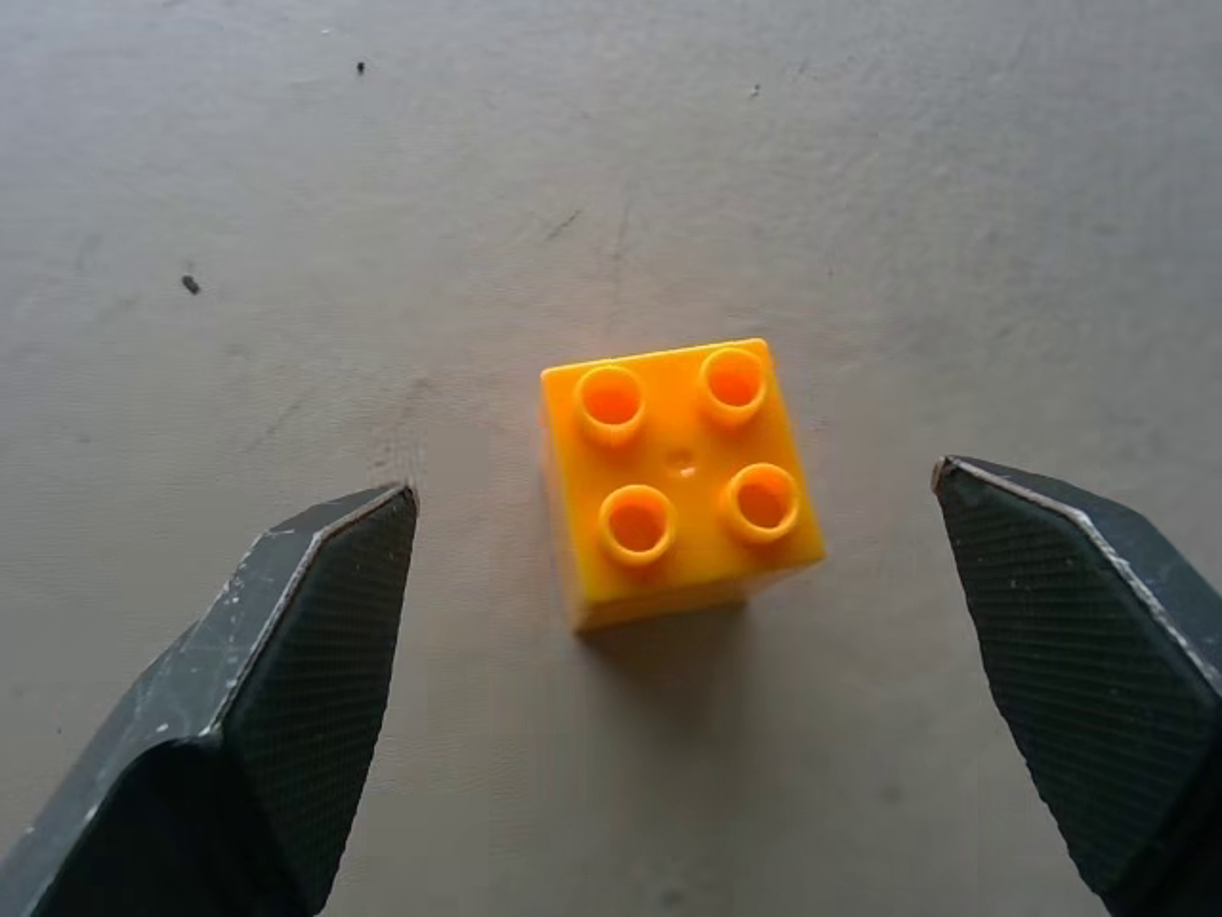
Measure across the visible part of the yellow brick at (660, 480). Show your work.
True size ≈ 3.0 cm
Opposite edges: (559, 502), (796, 452)
Size in pixels = sqrt((796 - 559)^2 + (502 - 452)^2) = 242 px
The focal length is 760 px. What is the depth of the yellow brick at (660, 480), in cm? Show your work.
Distance = focal length * true size / size in pixels = 760 * 3.0 / 242 = 9.4 cm
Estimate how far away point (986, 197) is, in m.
0.148
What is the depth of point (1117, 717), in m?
0.067
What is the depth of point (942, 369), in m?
0.135
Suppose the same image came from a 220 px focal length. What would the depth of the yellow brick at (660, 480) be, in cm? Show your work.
Distance = focal length * true size / size in pixels = 220 * 3.0 / 242 = 2.7 cm
